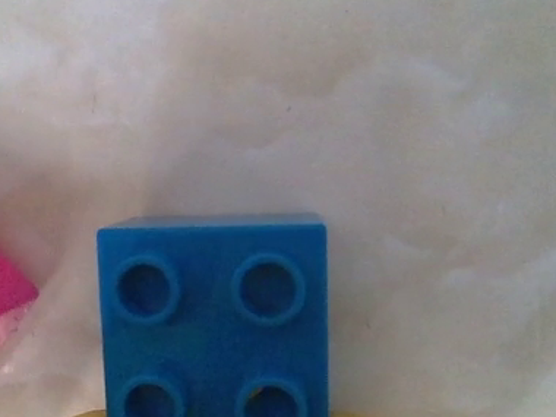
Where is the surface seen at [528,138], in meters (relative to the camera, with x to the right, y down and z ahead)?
(0.039, -0.011, 0.094)

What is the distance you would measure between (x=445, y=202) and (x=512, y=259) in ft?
0.046

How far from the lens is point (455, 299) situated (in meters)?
0.097

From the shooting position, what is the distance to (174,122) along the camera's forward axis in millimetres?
97

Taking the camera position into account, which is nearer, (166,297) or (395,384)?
(166,297)

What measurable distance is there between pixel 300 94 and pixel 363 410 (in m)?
0.054

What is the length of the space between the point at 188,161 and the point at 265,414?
43 millimetres

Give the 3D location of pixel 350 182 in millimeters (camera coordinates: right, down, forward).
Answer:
(12, -4, 96)

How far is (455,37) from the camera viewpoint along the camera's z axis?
0.094 metres

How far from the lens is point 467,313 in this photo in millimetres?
97

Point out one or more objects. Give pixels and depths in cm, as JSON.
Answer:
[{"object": "blue brick", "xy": [211, 367], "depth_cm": 7.8}]

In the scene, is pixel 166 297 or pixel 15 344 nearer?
pixel 166 297

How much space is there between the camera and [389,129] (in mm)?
95

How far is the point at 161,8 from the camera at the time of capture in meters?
0.096

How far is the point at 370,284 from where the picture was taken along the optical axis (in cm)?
9.7

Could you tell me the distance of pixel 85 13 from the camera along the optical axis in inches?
3.81

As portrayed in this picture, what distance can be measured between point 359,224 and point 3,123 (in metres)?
0.065
